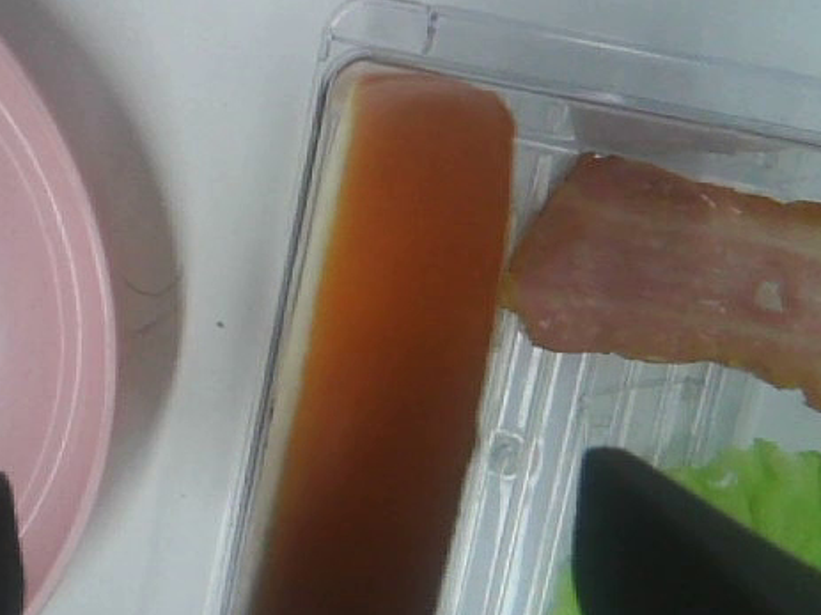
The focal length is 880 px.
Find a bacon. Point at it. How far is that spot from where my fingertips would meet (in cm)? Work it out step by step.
Where the fingertips would meet: at (285, 524), depth ~ 12.0 cm
Bacon: at (644, 263), depth ~ 21.6 cm
Forward = object depth - fingertip depth = 21.6 - 12.0 = 9.6 cm
Right of the fingertips ~ 8.7 cm
Down from the fingertips ~ -3.9 cm
Total distance = sqrt(forward**2 + right**2 + down**2) = sqrt(9.6**2 + 8.7**2 + (-3.9)**2) = 13.5 cm
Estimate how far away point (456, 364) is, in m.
0.09
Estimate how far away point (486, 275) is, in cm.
9.2
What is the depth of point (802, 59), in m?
0.22
